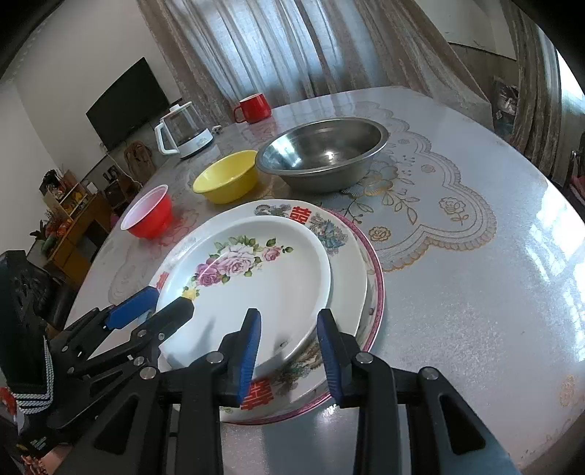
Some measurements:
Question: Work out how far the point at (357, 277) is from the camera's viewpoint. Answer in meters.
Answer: Close to 0.137 meters.

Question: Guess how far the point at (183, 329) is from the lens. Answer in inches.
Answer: Approximately 6.7 inches.

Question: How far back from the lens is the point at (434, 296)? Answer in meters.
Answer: It's roughly 0.147 meters from the lens.

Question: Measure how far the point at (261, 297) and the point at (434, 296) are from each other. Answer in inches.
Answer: They're about 5.5 inches apart.

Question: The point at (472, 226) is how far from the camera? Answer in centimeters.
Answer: Its depth is about 16.9 centimeters.

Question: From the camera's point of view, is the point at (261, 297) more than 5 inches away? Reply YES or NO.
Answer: YES

